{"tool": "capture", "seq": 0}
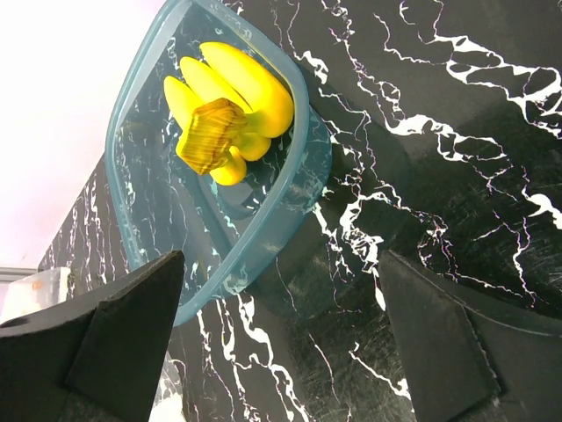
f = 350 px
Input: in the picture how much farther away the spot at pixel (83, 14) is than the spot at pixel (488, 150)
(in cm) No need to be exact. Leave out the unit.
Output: 31
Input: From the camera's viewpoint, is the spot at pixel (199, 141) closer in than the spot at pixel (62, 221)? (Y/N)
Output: Y
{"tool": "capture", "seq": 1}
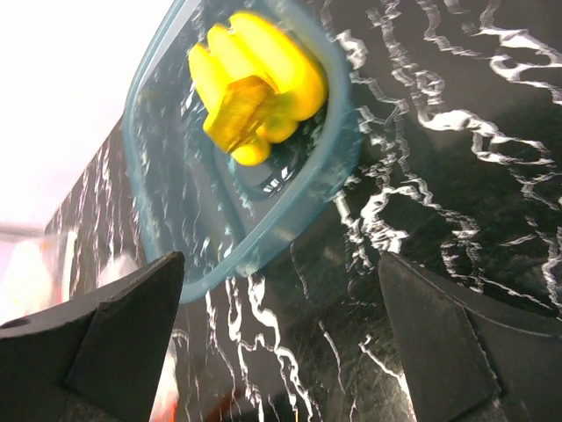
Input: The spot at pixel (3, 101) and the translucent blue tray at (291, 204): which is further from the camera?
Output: spot at pixel (3, 101)
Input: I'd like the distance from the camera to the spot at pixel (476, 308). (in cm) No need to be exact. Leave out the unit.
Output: 8
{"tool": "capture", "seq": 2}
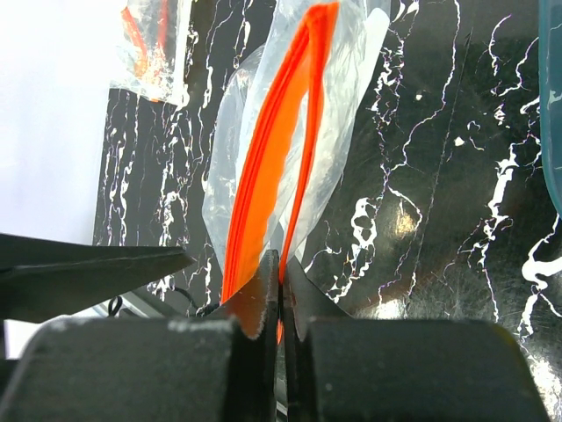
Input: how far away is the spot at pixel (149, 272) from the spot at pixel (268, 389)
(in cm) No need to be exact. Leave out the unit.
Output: 10
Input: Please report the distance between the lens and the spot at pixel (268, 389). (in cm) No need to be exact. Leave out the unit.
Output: 6
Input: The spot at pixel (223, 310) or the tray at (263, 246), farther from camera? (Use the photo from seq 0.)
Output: spot at pixel (223, 310)
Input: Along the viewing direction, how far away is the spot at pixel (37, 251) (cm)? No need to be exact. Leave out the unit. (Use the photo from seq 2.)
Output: 12
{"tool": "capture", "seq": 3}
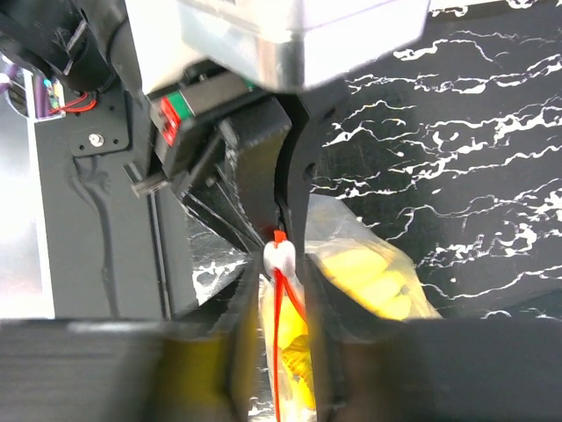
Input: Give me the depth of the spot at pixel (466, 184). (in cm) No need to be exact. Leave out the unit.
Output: 40
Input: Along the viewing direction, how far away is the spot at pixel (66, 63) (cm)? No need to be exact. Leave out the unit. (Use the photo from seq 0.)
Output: 57
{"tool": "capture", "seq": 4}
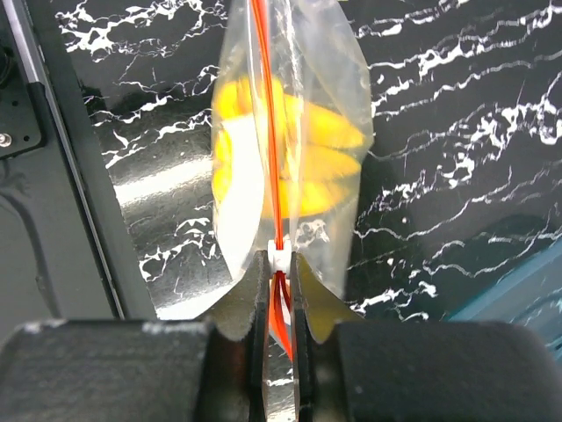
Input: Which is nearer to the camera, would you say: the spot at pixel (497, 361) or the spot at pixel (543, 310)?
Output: spot at pixel (497, 361)
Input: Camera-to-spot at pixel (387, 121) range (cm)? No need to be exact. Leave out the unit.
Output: 40
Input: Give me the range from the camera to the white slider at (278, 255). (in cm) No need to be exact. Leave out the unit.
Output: 13
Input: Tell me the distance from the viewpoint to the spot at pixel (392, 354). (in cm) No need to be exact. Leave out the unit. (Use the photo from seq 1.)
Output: 23
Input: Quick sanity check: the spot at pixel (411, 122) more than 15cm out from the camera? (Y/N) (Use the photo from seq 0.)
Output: Y
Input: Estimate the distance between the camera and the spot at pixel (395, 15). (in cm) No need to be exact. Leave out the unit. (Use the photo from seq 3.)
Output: 7
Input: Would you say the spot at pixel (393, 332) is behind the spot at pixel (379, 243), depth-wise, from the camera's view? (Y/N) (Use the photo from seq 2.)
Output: N
